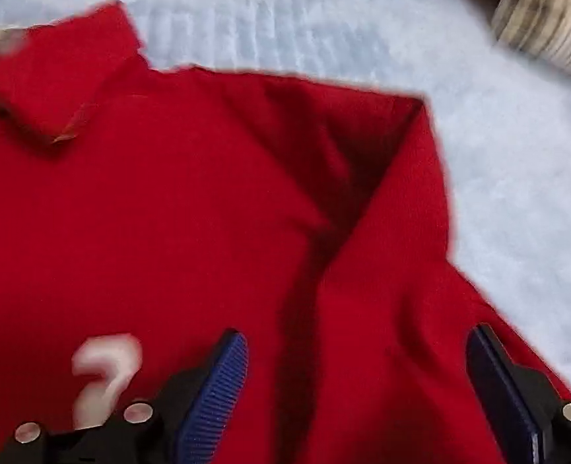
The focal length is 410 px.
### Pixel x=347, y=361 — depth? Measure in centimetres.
14.4

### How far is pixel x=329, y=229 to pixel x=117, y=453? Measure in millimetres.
140

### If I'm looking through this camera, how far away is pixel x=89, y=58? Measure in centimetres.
18.4

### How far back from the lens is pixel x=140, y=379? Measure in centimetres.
12.6

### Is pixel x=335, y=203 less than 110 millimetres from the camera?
Nope.

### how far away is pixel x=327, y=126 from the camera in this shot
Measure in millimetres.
194

